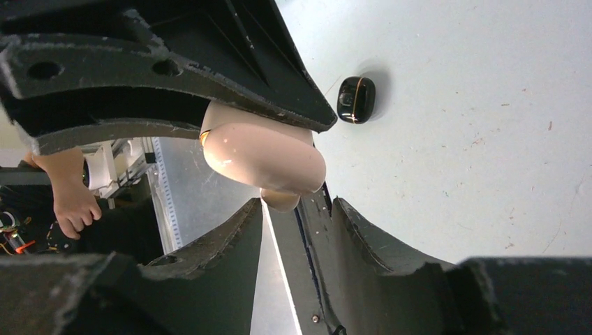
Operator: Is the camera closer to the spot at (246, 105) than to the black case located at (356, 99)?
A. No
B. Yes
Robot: B. Yes
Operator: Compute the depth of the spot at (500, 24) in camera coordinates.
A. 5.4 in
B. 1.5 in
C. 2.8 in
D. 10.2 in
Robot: D. 10.2 in
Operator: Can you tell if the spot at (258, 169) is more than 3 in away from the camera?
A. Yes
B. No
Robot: A. Yes
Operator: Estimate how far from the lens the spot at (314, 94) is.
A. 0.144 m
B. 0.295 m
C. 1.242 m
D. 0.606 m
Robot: A. 0.144 m
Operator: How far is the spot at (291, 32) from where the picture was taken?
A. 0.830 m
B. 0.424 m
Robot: B. 0.424 m
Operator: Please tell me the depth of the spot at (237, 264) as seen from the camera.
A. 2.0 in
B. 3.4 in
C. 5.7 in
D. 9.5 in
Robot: B. 3.4 in
